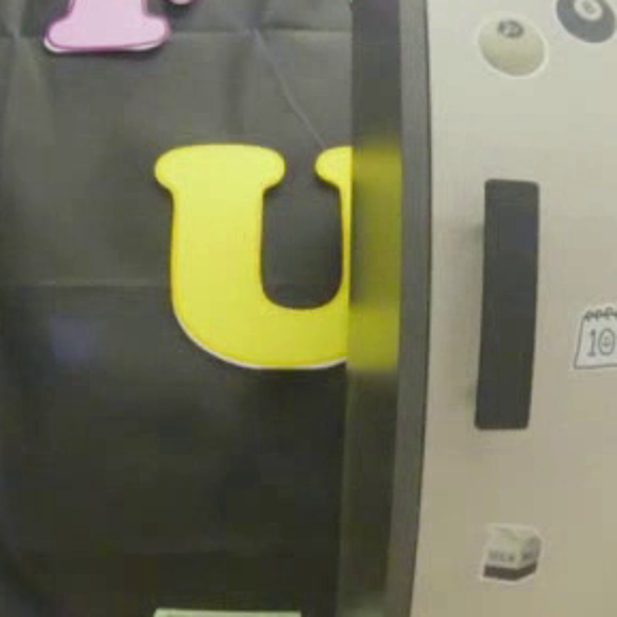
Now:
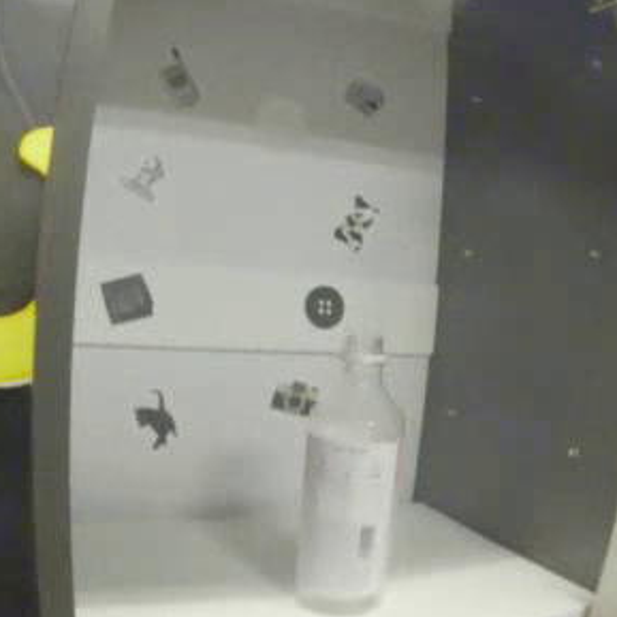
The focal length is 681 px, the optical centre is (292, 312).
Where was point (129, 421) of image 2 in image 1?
hidden
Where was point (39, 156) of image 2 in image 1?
[335, 173]
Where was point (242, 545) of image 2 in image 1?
hidden
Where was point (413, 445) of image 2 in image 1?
out of view
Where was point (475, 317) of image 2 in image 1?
out of view
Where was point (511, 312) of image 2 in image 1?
out of view
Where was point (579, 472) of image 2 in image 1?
out of view
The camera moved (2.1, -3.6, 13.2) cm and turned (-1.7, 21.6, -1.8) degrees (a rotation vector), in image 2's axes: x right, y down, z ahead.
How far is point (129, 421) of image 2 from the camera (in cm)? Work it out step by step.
Same point in image 1: hidden, so can't triangulate
Depth by eye ≈ 57.1 cm
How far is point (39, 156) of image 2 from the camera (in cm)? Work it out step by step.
Same point in image 1: (335, 173)
Lens distortion: too large to triangulate
Depth by eye ≈ 70.0 cm
